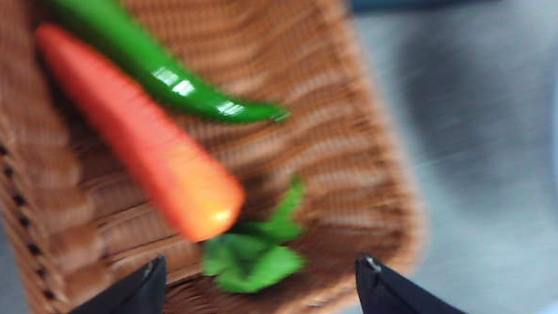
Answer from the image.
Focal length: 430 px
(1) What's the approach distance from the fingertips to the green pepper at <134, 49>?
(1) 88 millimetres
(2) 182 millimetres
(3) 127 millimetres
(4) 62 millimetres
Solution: 3
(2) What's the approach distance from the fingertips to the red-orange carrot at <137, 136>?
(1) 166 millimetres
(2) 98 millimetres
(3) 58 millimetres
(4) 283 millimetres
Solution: 2
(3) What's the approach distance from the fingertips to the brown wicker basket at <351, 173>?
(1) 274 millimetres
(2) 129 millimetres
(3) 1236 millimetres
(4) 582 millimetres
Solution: 2
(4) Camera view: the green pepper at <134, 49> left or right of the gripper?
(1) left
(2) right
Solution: 1
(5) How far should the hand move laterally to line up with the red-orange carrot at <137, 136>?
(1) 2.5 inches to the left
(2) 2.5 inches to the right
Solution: 1
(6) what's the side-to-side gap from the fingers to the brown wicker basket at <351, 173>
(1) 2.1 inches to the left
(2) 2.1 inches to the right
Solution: 2
